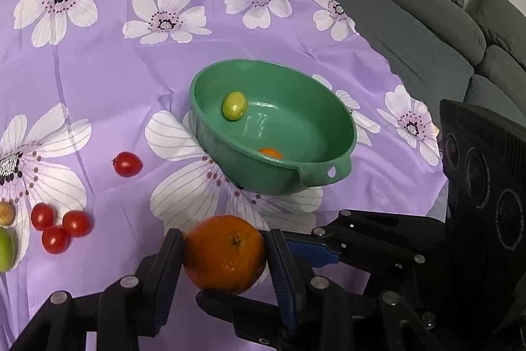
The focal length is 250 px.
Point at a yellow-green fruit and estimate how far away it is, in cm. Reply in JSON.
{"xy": [234, 106], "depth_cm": 33.3}
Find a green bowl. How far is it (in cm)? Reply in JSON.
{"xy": [323, 173], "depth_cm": 21.3}
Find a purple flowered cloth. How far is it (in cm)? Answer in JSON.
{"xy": [107, 72], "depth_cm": 37.1}
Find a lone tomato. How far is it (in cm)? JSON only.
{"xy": [126, 164], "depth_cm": 25.0}
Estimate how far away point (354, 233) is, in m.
0.124
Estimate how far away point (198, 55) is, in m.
0.461
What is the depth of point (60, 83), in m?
0.336
